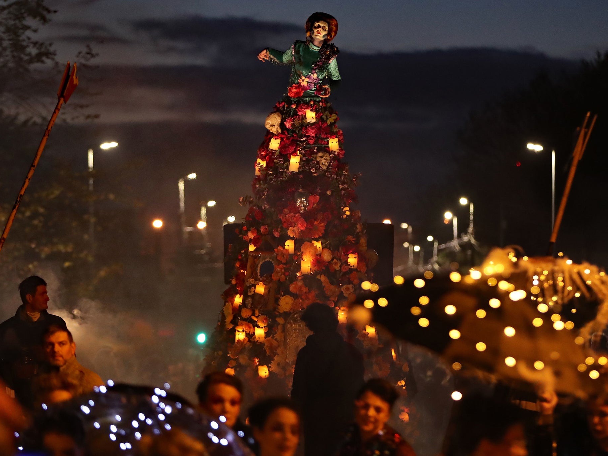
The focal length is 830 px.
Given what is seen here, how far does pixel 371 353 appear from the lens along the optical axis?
29.5ft

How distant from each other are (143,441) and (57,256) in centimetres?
1956

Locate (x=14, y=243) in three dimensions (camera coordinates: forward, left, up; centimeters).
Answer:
(2018, 699, -36)

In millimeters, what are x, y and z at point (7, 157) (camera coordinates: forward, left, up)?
(19473, 6909, 1635)

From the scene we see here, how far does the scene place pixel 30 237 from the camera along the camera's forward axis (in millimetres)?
20580

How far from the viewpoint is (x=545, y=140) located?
30.0 meters

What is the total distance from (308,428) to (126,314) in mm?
17342

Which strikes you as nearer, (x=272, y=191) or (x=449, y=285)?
(x=449, y=285)

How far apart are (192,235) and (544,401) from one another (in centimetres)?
3137

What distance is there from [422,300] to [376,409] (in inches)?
27.0

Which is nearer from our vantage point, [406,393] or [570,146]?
[406,393]

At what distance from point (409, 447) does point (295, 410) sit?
688mm

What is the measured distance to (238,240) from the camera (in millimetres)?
9681

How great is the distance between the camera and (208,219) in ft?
112

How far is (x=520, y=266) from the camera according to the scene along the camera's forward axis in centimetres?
498

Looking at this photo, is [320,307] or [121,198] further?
[121,198]

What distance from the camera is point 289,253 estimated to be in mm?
9276

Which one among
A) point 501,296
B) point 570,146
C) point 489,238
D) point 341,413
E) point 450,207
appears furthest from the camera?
point 450,207

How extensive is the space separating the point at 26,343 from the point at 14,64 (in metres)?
13.7

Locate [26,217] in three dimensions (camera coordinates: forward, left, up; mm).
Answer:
(20424, 6791, 262)

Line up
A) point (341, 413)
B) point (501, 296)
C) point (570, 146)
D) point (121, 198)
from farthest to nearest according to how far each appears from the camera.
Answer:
point (570, 146), point (121, 198), point (341, 413), point (501, 296)

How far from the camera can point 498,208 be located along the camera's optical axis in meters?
36.7

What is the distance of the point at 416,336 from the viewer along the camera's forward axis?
194 inches
